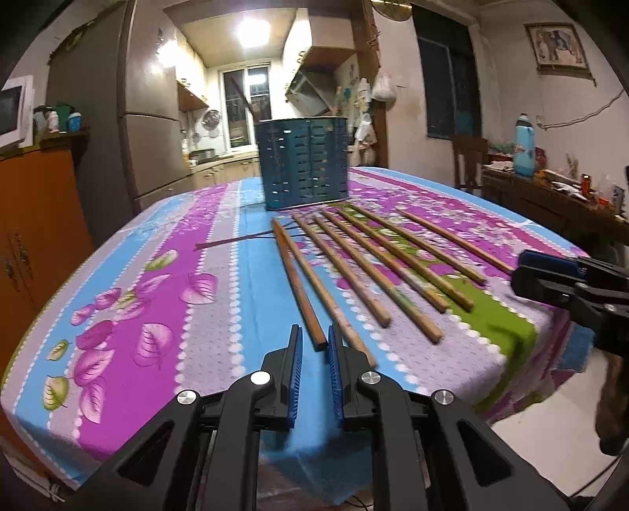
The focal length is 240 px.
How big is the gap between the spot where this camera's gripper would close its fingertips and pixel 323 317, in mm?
19

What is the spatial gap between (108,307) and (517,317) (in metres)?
0.338

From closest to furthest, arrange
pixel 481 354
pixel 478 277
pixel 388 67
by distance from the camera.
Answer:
pixel 481 354, pixel 478 277, pixel 388 67

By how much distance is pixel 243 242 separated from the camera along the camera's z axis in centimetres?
26.0

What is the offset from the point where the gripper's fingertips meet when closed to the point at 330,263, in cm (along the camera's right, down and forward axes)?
(1.4, -3.8, 7.6)

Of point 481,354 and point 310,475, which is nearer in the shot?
point 310,475

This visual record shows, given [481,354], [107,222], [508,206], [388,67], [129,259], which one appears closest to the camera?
[481,354]

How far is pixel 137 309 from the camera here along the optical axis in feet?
0.535

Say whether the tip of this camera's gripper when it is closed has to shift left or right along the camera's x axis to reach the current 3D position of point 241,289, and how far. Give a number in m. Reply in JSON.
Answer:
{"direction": "left", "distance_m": 0.055}

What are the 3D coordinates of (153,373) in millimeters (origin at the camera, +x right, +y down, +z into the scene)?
(-93, 62, 109)

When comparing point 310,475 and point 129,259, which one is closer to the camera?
point 310,475

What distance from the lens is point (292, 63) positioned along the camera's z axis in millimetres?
1853

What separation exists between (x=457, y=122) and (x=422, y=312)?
2239 millimetres

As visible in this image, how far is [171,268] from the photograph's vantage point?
0.221 metres

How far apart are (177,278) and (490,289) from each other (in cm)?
27.1

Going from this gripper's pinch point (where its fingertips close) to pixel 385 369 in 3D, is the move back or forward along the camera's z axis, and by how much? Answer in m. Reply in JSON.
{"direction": "back", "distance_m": 0.022}

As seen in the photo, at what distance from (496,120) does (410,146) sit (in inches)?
45.94

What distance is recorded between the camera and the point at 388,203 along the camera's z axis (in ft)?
1.187

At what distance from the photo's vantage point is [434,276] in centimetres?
16.7

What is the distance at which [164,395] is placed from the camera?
0.317 feet

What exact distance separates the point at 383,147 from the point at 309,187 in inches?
54.44

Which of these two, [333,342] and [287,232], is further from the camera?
[287,232]

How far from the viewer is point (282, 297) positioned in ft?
0.555

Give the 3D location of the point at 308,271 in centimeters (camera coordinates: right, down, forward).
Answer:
(-0.4, 0.3, 19.0)

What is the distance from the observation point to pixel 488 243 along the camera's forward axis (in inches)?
8.67

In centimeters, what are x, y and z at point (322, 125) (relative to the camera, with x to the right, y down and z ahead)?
(1.4, -20.8, 31.1)

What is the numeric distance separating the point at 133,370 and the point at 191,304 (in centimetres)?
7.1
